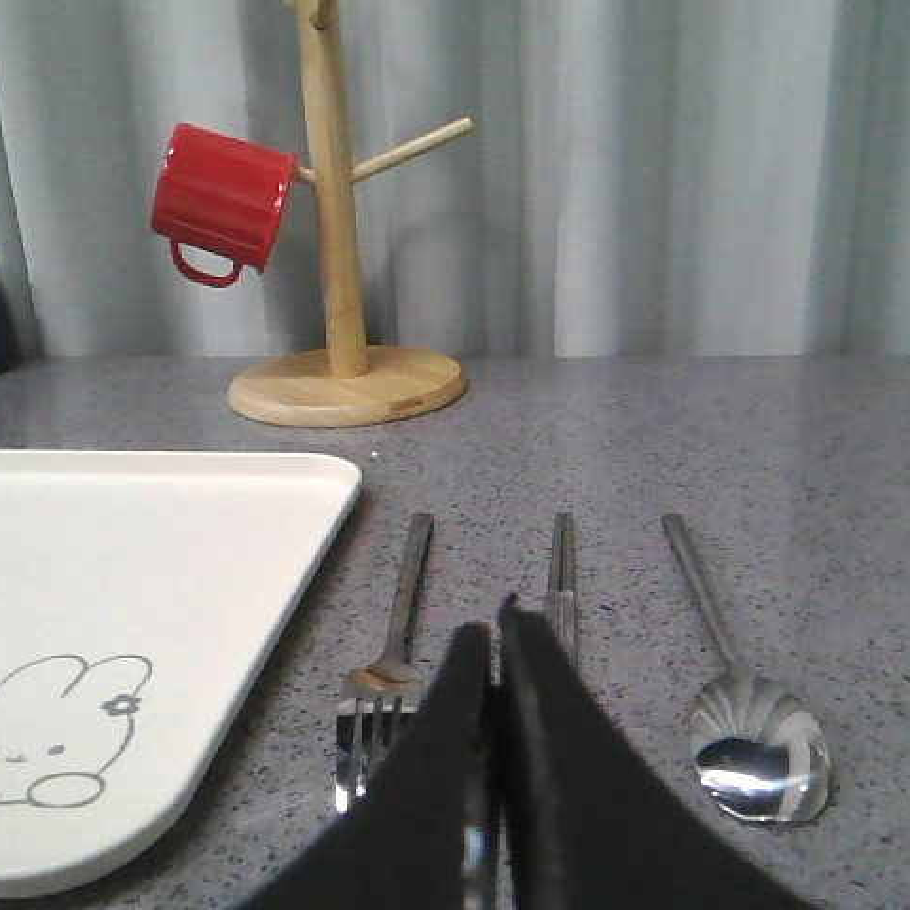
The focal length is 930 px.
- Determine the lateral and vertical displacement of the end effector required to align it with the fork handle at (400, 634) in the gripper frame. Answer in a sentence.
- To center the fork handle at (400, 634) on the tool axis, the gripper moves 34 millimetres to the left and 108 millimetres down.
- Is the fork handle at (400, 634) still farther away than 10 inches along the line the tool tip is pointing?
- no
